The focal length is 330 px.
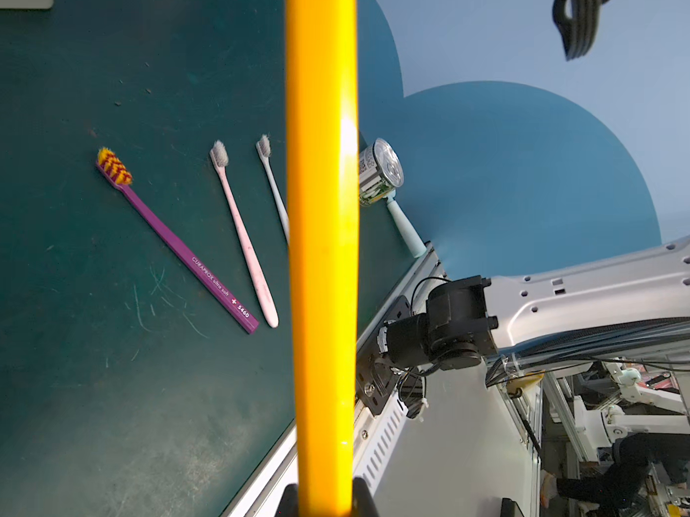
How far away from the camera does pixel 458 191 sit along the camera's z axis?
65.2cm

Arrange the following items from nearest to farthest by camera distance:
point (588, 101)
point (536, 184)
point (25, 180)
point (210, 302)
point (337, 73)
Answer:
point (337, 73), point (25, 180), point (210, 302), point (588, 101), point (536, 184)

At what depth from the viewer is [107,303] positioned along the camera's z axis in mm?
221

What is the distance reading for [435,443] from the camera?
1.573 feet

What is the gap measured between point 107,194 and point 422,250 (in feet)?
1.606

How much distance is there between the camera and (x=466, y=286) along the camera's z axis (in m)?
0.376

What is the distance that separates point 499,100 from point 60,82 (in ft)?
1.896

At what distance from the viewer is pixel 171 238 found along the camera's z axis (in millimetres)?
272

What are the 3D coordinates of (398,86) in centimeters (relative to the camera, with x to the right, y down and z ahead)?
(9.0, -27.4, 62.0)

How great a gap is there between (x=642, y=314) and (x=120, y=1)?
1.806 feet

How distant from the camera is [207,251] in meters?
0.298

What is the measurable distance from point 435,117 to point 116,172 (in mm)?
523

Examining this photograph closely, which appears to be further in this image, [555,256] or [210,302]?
[555,256]

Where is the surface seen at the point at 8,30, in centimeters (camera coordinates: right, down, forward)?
(-23.9, -15.1, 23.9)

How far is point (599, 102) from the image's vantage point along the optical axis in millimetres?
546

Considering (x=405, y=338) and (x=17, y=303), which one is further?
(x=405, y=338)

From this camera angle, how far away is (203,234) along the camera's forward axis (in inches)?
11.85

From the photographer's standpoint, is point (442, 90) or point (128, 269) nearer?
point (128, 269)

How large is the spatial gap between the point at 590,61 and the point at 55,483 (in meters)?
0.735

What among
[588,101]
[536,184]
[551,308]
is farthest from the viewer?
[536,184]

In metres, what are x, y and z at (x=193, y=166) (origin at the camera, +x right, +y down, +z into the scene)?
(-0.146, -0.081, 0.319)

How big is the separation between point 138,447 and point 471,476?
527mm

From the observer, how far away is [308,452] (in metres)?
0.065
